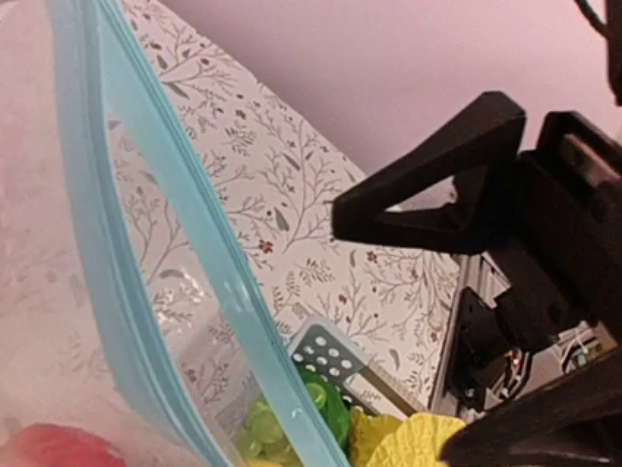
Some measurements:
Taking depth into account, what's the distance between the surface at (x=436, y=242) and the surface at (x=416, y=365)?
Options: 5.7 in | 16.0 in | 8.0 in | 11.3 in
16.0 in
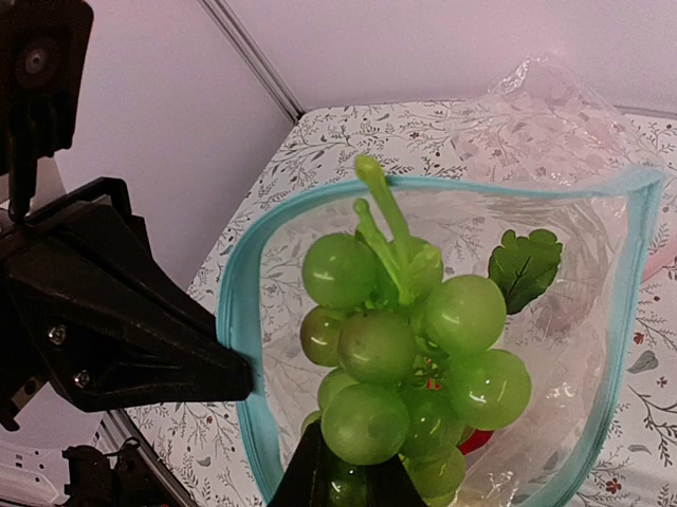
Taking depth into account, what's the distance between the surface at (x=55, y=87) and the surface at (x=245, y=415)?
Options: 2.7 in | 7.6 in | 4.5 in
4.5 in
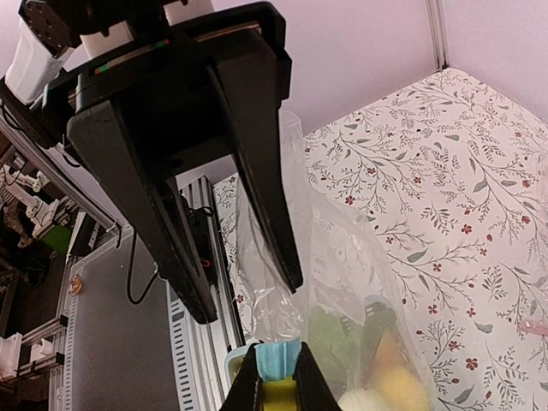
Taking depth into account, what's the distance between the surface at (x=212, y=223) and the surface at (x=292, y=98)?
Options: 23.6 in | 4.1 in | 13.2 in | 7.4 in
13.2 in
